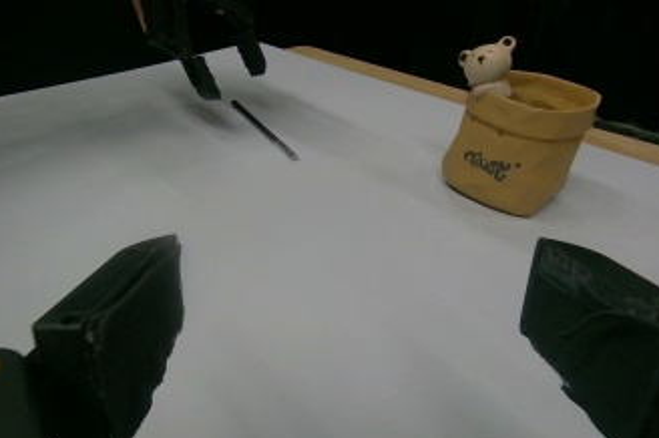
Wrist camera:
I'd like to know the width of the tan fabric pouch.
7.3 centimeters.

